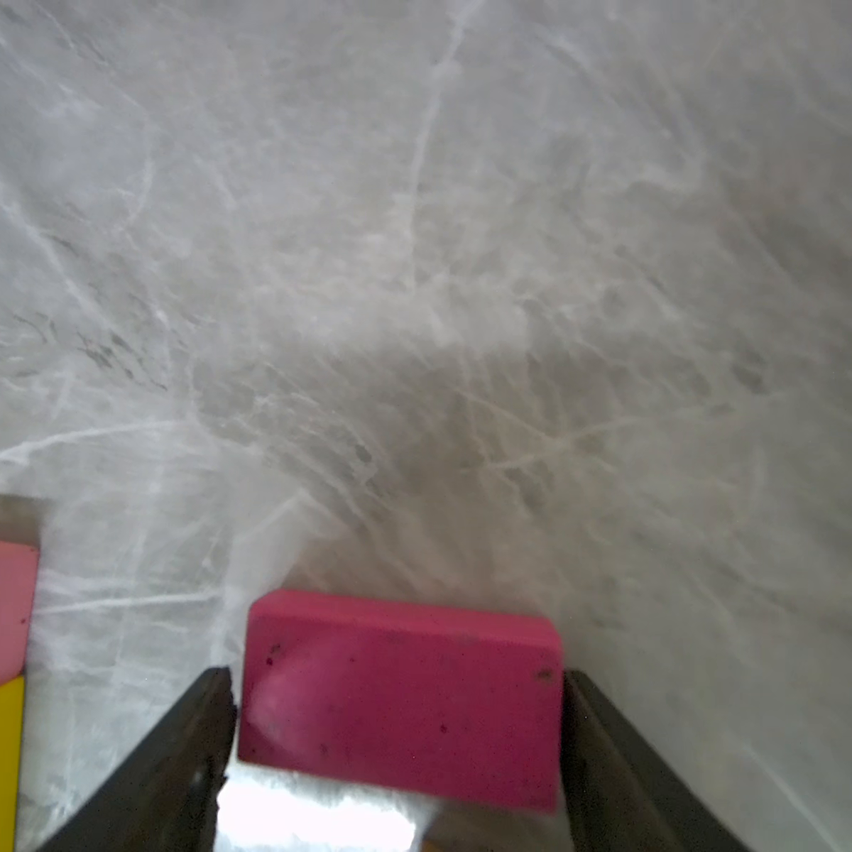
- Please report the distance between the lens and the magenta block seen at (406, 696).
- The camera is 8.9 centimeters from the magenta block seen at (406, 696).
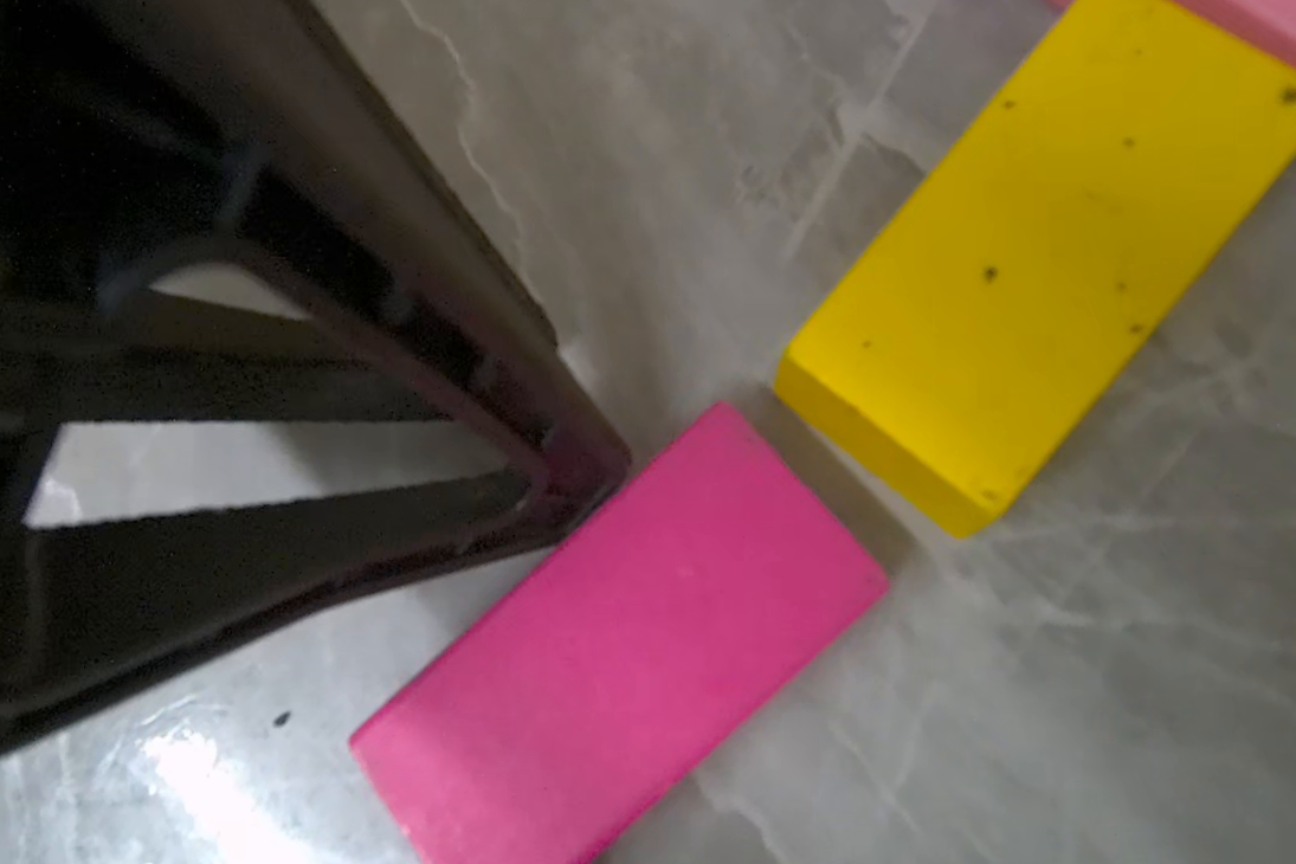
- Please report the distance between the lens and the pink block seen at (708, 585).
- The camera is 9.2 centimeters from the pink block seen at (708, 585).
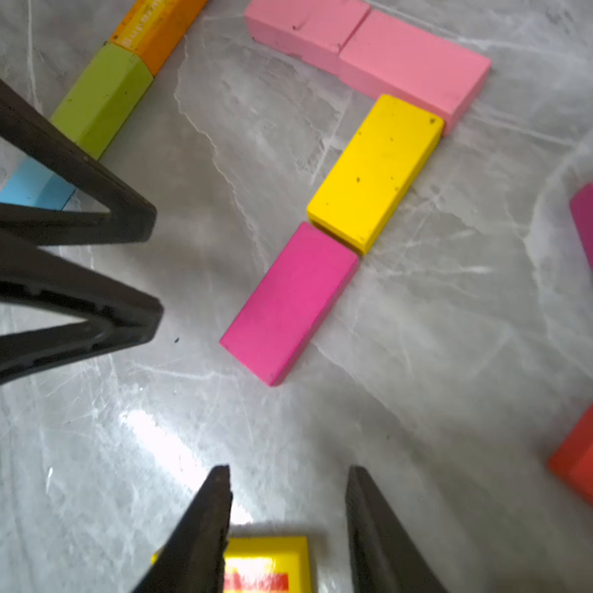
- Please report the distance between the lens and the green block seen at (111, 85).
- The camera is 18.3 centimeters from the green block seen at (111, 85).
